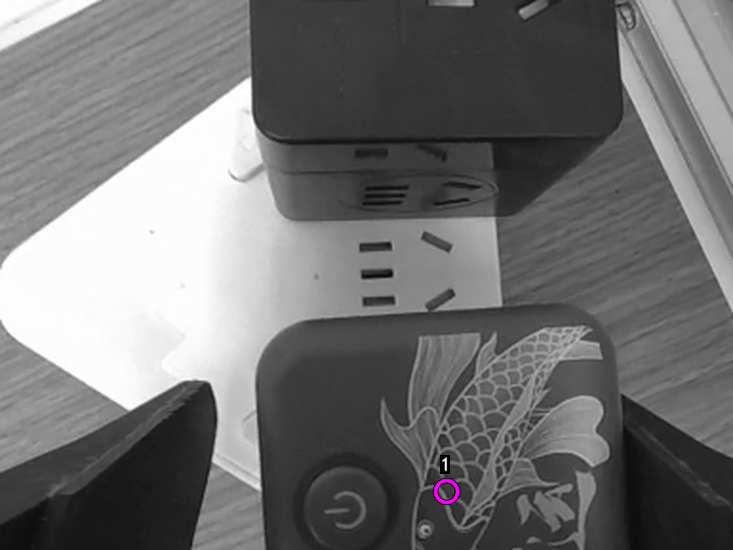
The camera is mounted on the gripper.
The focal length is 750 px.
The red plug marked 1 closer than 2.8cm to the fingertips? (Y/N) N.
